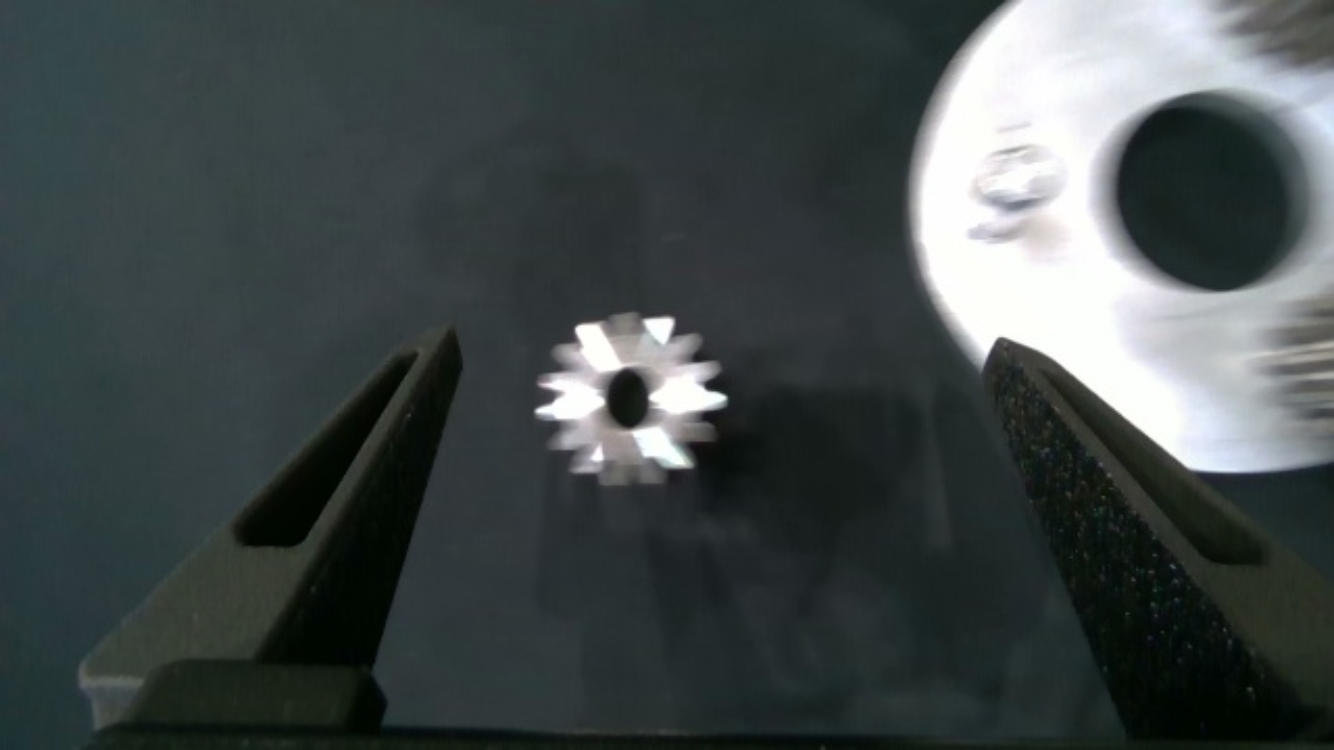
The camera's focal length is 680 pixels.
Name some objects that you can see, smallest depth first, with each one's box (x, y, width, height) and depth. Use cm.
- small silver metal gear: [1259, 292, 75, 143], 16.1 cm
- small silver metal gear: [536, 312, 191, 173], 16.8 cm

